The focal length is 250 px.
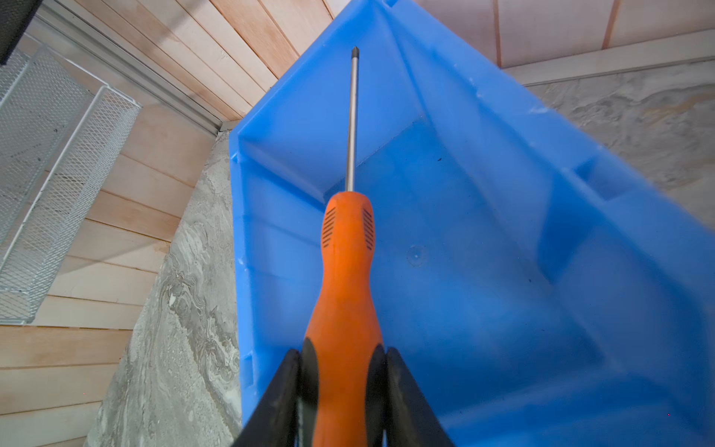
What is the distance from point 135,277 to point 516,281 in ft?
2.119

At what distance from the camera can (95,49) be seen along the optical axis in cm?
40.6

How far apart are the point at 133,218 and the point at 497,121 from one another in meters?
0.621

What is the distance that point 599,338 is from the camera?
12.0 centimetres

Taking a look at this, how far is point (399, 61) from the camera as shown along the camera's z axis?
17.4 centimetres

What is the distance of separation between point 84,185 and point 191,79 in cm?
23.0

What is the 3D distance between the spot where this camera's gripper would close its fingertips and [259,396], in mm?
39

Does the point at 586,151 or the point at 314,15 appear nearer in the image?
the point at 586,151

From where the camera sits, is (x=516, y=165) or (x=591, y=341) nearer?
(x=516, y=165)

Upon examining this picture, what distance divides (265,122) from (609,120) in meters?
0.226

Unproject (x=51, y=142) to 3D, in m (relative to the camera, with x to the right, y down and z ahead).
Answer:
(-0.442, -0.109, 0.379)

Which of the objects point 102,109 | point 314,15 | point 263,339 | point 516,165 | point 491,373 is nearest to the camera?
point 516,165

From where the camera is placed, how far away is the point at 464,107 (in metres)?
0.110

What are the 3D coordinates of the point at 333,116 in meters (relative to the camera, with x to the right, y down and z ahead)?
(-0.008, -0.078, 0.204)

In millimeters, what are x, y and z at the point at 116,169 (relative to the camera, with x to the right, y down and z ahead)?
(-420, -86, 466)

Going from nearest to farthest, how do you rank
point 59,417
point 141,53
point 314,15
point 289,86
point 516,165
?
point 516,165
point 289,86
point 314,15
point 141,53
point 59,417

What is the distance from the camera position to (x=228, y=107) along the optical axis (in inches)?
19.29

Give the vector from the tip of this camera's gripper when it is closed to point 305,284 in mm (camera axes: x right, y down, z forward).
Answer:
(-24, -10, 71)

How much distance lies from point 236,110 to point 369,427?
0.534 meters

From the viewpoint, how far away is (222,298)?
32.3cm

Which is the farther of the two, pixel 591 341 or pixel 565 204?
pixel 591 341

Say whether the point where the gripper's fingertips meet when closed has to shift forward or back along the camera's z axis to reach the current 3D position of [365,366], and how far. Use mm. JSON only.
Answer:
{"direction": "back", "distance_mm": 21}

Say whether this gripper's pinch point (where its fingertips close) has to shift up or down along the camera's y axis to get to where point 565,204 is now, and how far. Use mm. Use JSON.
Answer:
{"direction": "up", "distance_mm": 55}

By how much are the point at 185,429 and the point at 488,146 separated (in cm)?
39.5

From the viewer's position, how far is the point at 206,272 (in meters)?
0.365

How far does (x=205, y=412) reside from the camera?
0.275 m

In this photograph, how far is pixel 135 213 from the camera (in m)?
0.496
